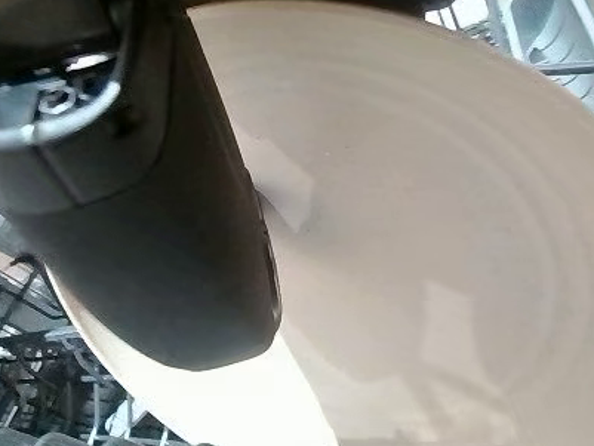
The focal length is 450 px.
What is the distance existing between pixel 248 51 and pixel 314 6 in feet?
0.080

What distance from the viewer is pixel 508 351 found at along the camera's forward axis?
14.9cm

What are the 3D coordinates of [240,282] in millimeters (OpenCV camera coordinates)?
(-10, 11, 82)

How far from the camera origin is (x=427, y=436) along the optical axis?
0.564 feet

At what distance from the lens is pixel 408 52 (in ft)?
0.313

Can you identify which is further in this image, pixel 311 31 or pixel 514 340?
pixel 514 340

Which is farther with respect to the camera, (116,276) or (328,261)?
(328,261)

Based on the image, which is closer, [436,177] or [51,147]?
[51,147]

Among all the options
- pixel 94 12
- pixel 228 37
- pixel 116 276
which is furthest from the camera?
pixel 228 37

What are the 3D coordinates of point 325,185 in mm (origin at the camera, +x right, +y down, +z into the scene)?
(9, -12, 139)

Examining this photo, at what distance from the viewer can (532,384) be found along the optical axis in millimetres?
149

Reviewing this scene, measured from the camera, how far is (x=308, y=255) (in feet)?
0.514

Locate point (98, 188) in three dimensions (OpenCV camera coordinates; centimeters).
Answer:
(-3.1, -0.5, 6.8)

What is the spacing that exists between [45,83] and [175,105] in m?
0.018

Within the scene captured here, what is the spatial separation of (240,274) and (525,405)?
120 millimetres

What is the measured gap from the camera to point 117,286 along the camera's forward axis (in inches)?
2.91

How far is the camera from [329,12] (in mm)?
89

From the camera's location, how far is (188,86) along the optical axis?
61mm

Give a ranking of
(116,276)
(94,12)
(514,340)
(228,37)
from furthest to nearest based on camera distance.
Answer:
(514,340) → (228,37) → (116,276) → (94,12)

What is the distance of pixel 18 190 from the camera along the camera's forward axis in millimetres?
67

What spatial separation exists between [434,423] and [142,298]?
0.137 meters

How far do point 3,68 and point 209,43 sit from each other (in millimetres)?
55
